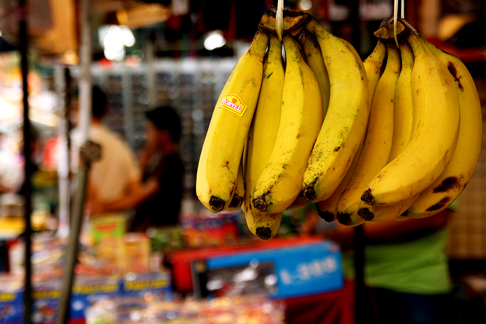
Which lies at a shorter distance from the camera: the point at column 348, row 199 or the blurred shopkeeper located at column 111, row 161?
Options: the point at column 348, row 199 | the blurred shopkeeper located at column 111, row 161
=> the point at column 348, row 199
The person in dark shirt located at column 157, row 174 is how far from the camera?
Options: 219cm | 134cm | 356cm | 82cm
=> 356cm
Farther one, the point at column 45, row 36 or the metal pole located at column 63, row 149?
Options: the metal pole located at column 63, row 149 | the point at column 45, row 36
=> the metal pole located at column 63, row 149
